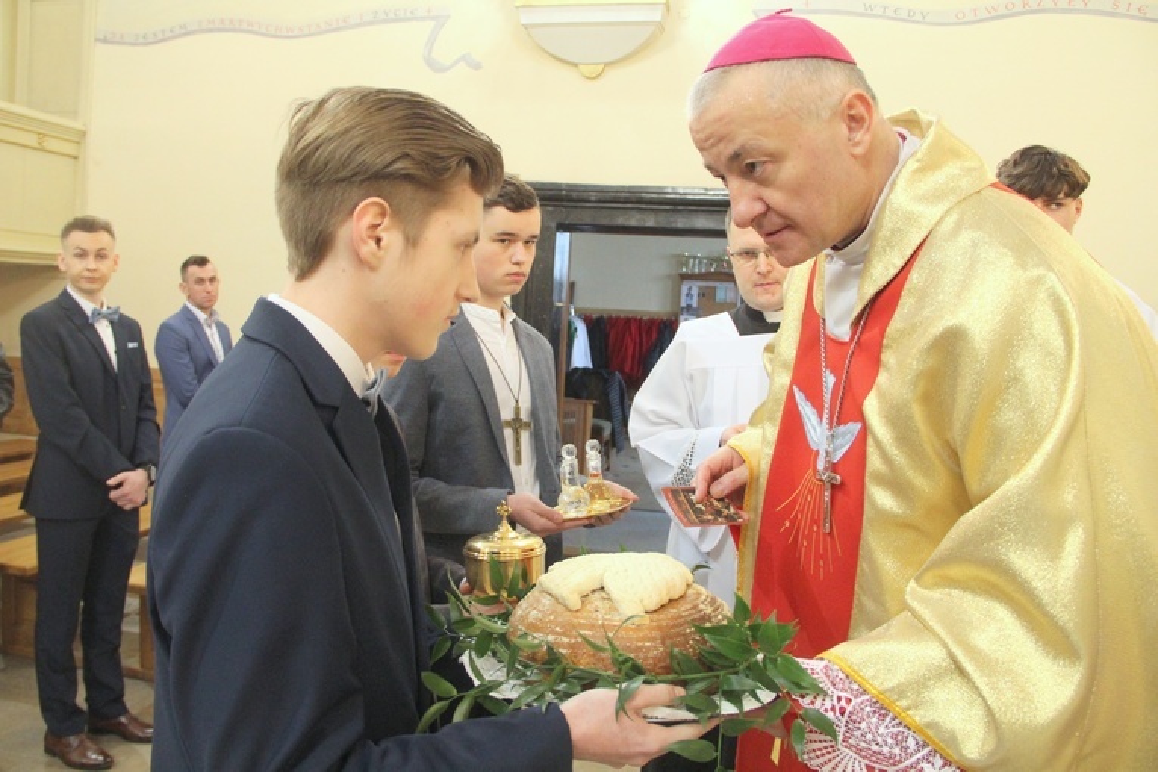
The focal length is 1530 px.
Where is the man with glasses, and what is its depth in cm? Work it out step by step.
Pixel: (710, 398)
Edge pixels: (677, 559), (747, 229)
Size in the image = √((747 − 677)² + (559 − 229)²) = 337 px
Actual size ≈ 81.5 cm
Depth = focal length × actual size / size in the image = 1530 × 81.5 / 337 = 370.0 cm
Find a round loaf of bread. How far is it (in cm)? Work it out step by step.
Pixel: (616, 627)
Edge pixels: (507, 628), (727, 618)
Size in the image = √((727 − 507)² + (628 − 618)²) = 220 px
Actual size ≈ 29.1 cm
Depth = focal length × actual size / size in the image = 1530 × 29.1 / 220 = 202.4 cm
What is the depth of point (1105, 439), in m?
2.063
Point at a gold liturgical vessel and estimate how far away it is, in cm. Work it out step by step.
Pixel: (504, 557)
Edge pixels: (466, 574), (542, 541)
Size in the image = √((542 − 466)² + (574 − 541)²) = 83 px
Actual size ≈ 14.0 cm
Depth = focal length × actual size / size in the image = 1530 × 14.0 / 83 = 258.1 cm
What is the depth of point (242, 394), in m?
1.887
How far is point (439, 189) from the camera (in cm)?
201.4
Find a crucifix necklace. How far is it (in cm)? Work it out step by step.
Pixel: (836, 410)
Edge pixels: (827, 532), (869, 301)
Size in the image = √((869 − 827)² + (532 − 301)²) = 235 px
Actual size ≈ 36.8 cm
Depth = focal length × actual size / size in the image = 1530 × 36.8 / 235 = 239.6 cm
